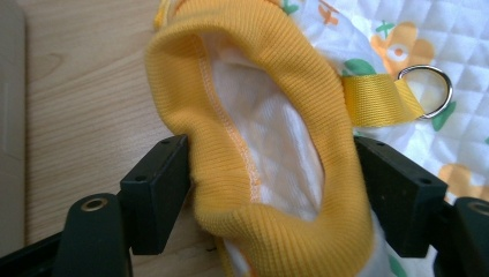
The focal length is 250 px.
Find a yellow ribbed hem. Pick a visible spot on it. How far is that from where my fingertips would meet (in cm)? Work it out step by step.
Where the fingertips would meet: at (266, 155), depth ≈ 11.4 cm
Yellow ribbed hem: at (291, 246), depth ≈ 6.4 cm
Ahead = object depth - fingertip depth = 6.4 - 11.4 = -5.0 cm
Right of the fingertips ≈ 0.2 cm
Down from the fingertips ≈ 2.0 cm
Straight-line distance = sqrt(ahead^2 + right^2 + down^2) = sqrt((-5.0)^2 + 0.2^2 + 2.0^2) = 5.4 cm
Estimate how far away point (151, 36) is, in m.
0.137
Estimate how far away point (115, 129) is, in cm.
11.6
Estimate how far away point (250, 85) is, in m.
0.101
